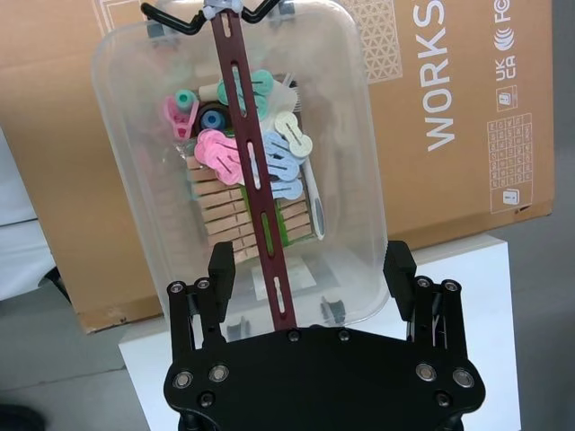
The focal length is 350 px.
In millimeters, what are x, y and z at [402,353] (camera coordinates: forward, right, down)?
(115, 38, 45)

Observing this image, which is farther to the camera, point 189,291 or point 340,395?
point 189,291

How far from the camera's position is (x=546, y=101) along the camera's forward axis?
0.450 m

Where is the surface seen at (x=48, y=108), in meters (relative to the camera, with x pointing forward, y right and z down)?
(0.379, -0.258, -0.117)

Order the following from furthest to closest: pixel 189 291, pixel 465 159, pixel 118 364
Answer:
pixel 118 364 → pixel 465 159 → pixel 189 291

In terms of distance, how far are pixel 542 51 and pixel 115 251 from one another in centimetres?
58.0

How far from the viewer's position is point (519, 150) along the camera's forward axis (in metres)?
0.461

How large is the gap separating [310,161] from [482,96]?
23.2 centimetres

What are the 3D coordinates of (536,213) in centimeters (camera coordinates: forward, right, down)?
(48.9, 35.2, -0.4)

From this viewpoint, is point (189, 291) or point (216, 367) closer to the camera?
point (216, 367)

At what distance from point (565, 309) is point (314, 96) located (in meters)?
1.203

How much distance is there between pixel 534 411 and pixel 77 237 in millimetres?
1500

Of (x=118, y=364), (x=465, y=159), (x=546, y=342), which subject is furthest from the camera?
(x=546, y=342)

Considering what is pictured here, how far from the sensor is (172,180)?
1.327 ft

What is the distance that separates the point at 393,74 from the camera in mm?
418

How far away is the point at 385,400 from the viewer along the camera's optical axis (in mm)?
101

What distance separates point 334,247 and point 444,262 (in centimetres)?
14.2

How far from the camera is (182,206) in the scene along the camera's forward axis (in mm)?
415

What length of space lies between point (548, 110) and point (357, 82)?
35.1 centimetres

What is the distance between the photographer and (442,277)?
45.3 cm

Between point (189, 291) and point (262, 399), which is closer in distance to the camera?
point (262, 399)

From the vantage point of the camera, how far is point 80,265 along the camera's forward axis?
1.378ft

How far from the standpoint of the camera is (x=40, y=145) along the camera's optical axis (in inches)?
15.20
